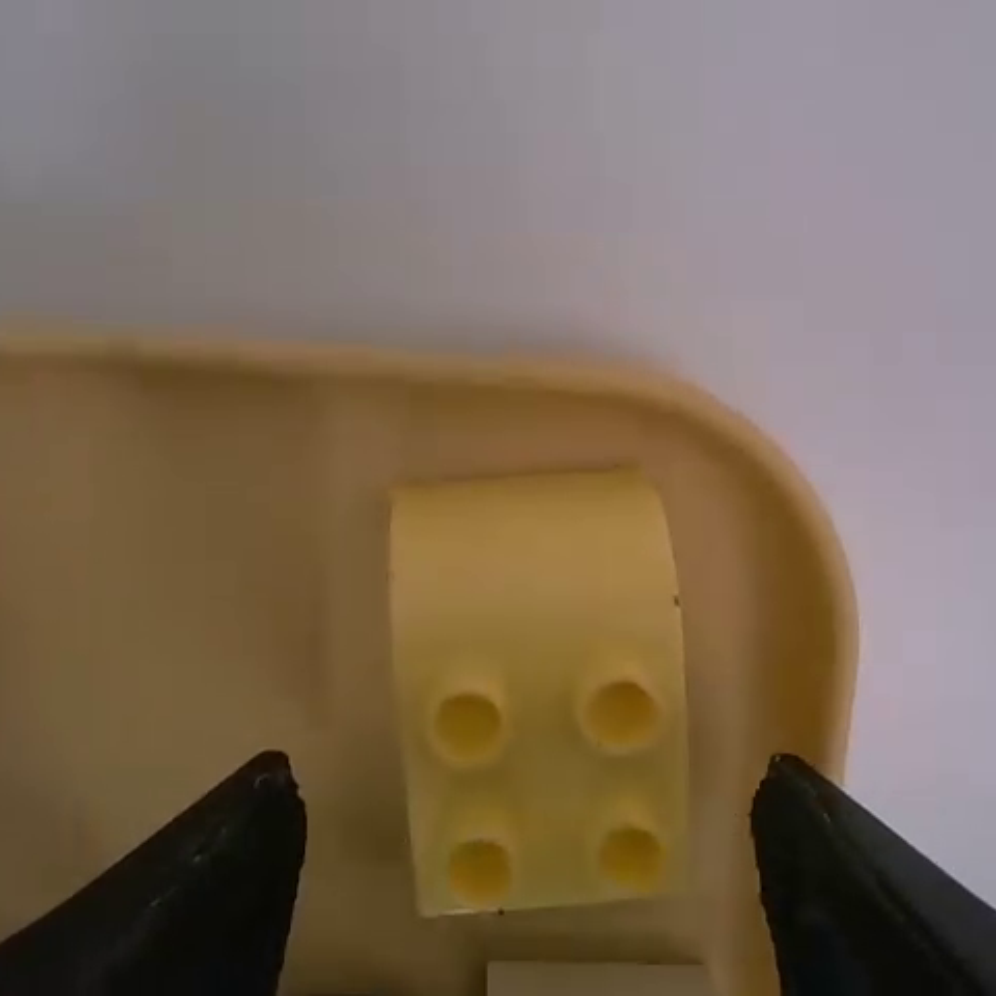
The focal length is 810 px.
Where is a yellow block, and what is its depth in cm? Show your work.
Location: (534, 596)
Edge pixels: (525, 478), (555, 905)
Size in pixels = sqrt((555 - 525)^2 + (905 - 478)^2) = 428 px
Real size: about 5.0 cm
Depth = focal length * real size / size in pixels = 810 * 5.0 / 428 = 9.5 cm
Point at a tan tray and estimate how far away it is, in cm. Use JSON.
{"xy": [156, 517], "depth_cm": 10.8}
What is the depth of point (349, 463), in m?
0.106
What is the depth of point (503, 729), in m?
0.090
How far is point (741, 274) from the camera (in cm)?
10.8
